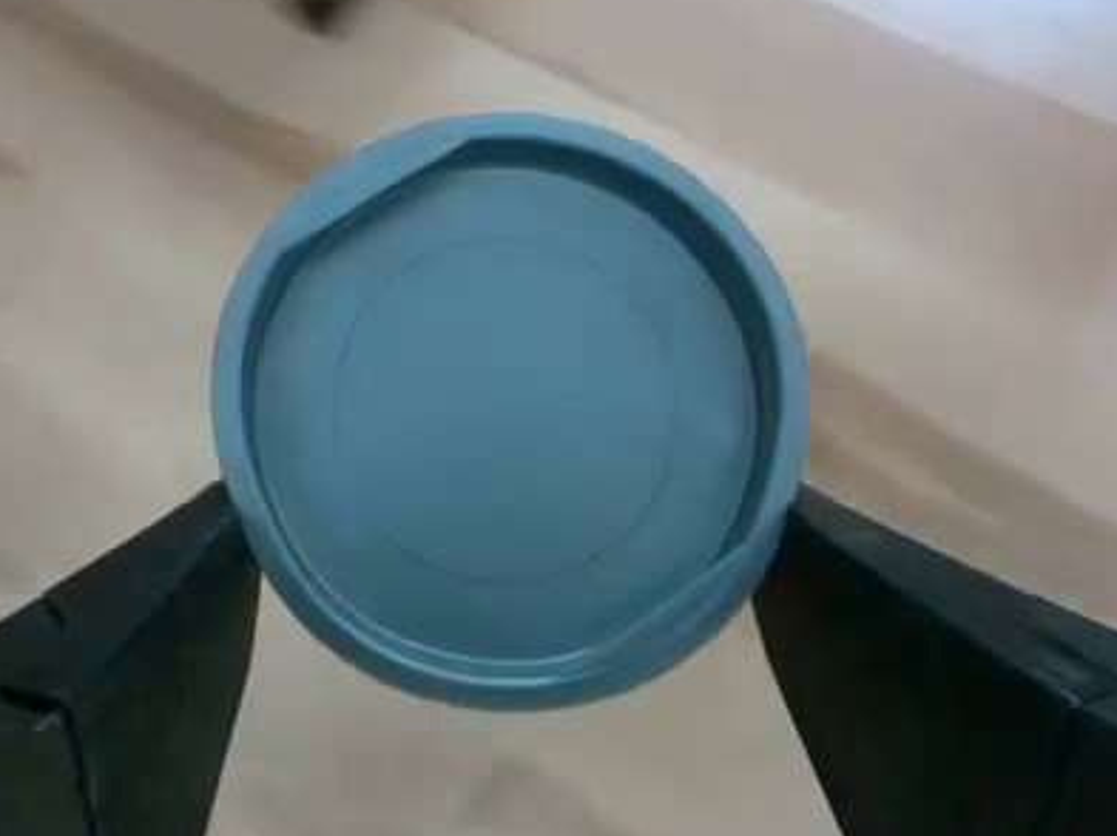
Prompt: Before the grasp: does the blue-grey lid fit within a 91 millimeters grip aperture?
Response: yes

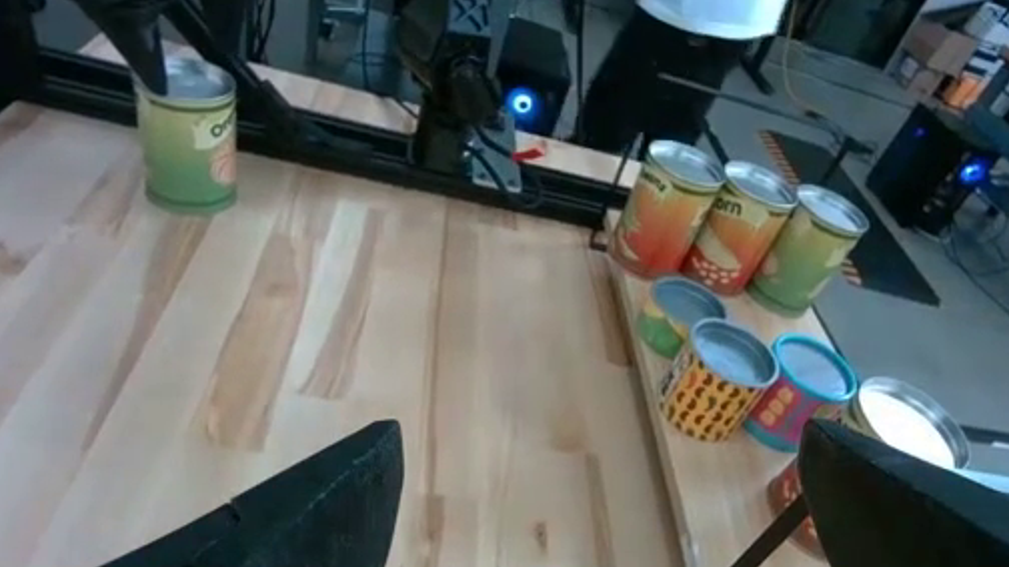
Prompt: Before the grasp: does the silver-topped can located at (825, 227) fit within a 90 millimeters grip aperture?
Response: yes

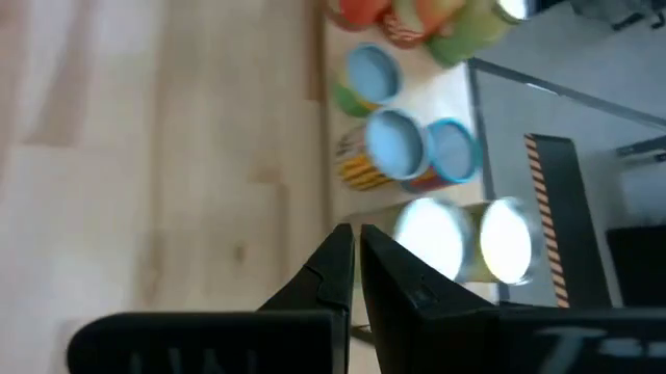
Prompt: Before the grasp: does the can located at (382, 152) fit within a 100 millimeters grip aperture?
Response: yes

